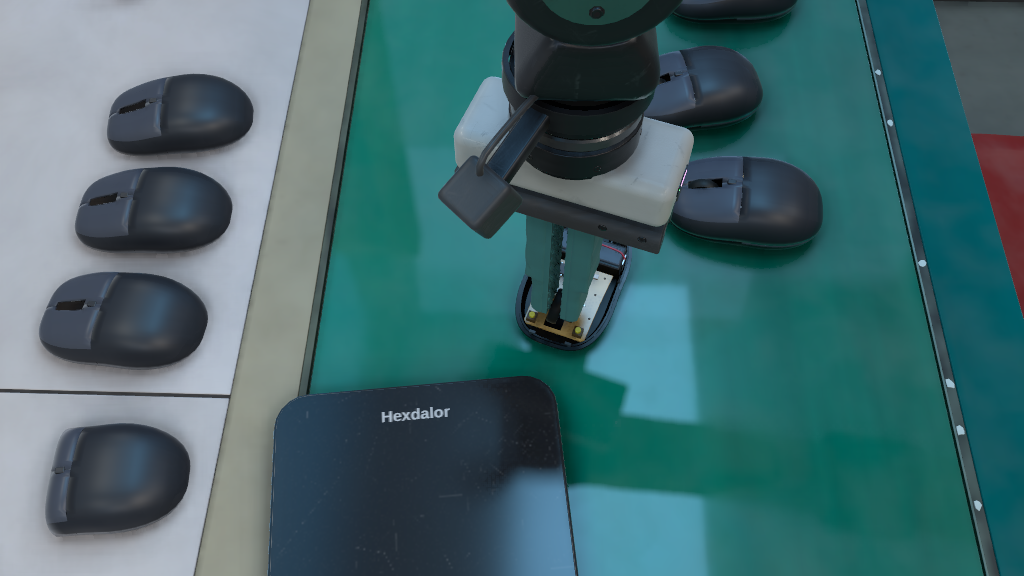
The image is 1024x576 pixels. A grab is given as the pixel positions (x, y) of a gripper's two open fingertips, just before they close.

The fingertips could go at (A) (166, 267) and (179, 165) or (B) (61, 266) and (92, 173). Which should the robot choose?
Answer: A

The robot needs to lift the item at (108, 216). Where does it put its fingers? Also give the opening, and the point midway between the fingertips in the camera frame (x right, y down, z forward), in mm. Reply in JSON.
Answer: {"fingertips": [[117, 266], [189, 167]], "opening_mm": 89, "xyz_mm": [-247, -50, 612]}

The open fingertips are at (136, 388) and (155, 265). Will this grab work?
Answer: Yes

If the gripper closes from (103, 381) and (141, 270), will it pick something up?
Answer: Yes

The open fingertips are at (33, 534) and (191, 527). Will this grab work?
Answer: No

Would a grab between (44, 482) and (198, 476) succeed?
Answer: Yes

